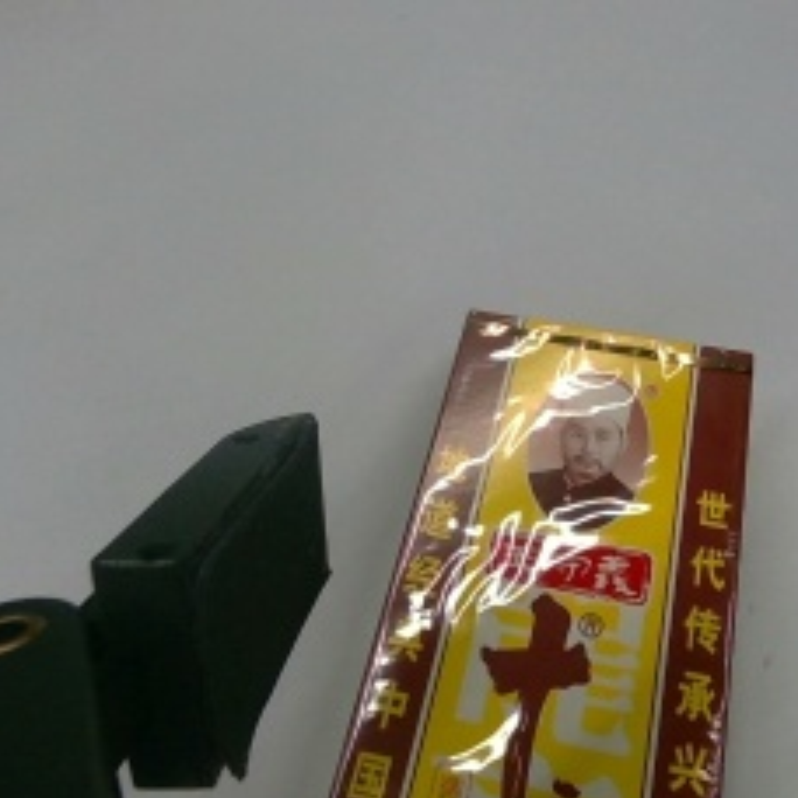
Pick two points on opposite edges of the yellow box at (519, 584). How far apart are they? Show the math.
Real size ≈ 5.9 cm
Endpoints: (392, 574), (734, 601)
Size in the image = √((734 − 392)² + (601 − 574)²) = 343 px
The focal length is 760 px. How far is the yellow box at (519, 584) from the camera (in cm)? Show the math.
Distance = focal length × real size ÷ size in the image = 760 × 5.9 ÷ 343 = 13.1 cm
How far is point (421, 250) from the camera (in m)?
0.20
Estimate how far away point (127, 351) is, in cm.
18.5
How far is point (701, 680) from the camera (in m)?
0.12
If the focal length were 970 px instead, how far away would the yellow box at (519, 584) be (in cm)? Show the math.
Distance = focal length × real size ÷ size in the image = 970 × 5.9 ÷ 343 = 16.7 cm
